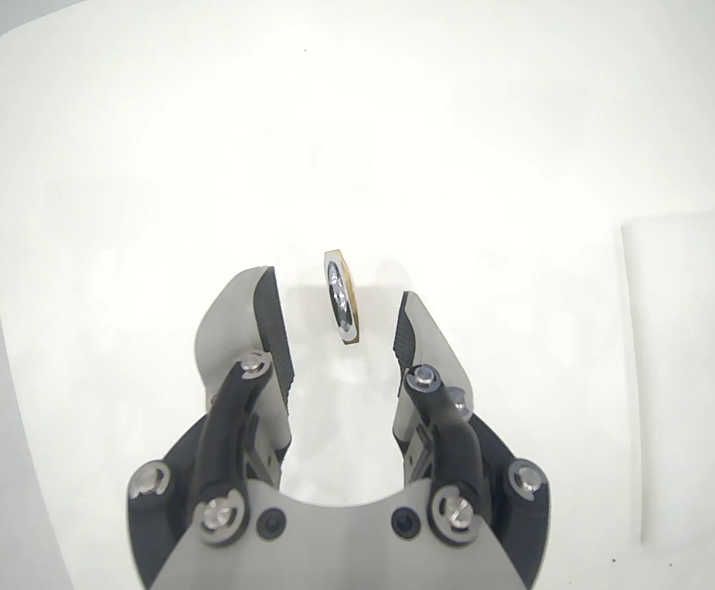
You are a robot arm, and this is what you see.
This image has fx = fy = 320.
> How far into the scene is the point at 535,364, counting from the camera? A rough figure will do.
The camera is 18 centimetres from the point at 535,364.
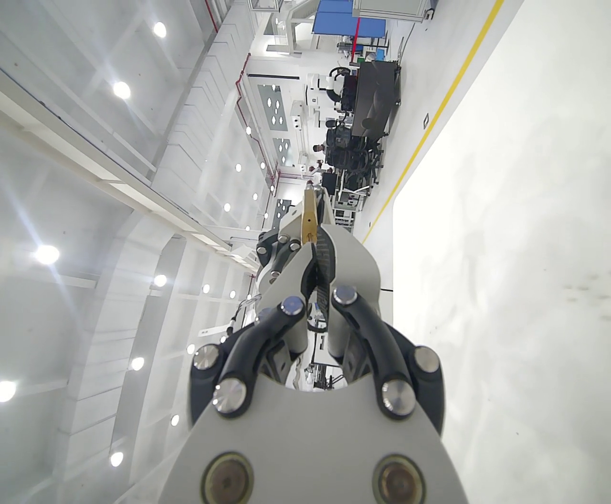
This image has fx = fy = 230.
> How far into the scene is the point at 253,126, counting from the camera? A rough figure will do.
The camera is 585 centimetres from the point at 253,126.
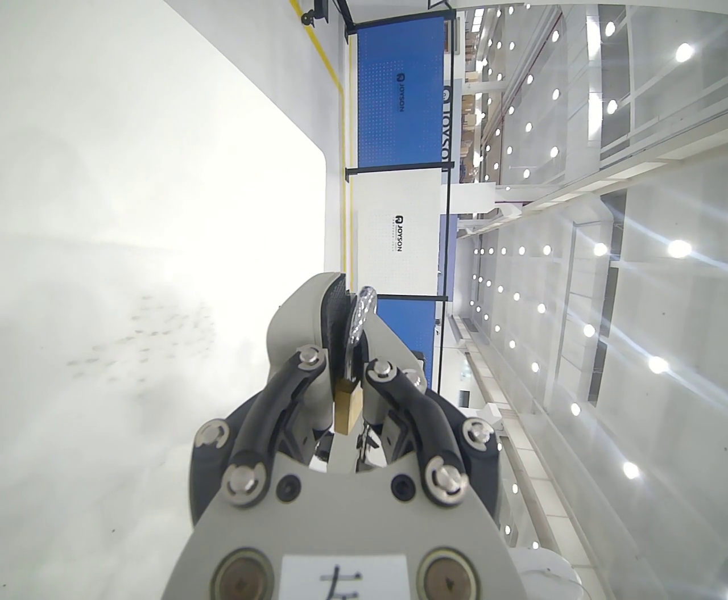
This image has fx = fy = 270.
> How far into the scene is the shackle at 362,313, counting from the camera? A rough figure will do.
The camera is 12 centimetres from the shackle at 362,313.
